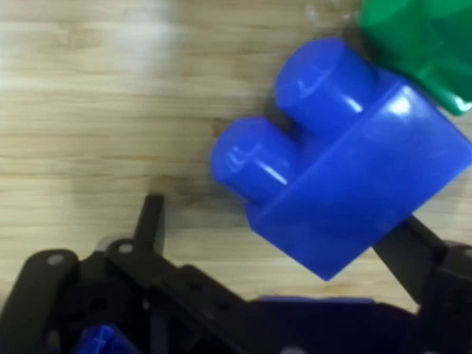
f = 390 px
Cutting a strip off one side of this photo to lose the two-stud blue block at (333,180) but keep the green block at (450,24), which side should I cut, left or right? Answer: left
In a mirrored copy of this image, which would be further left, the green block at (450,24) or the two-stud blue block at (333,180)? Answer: the green block
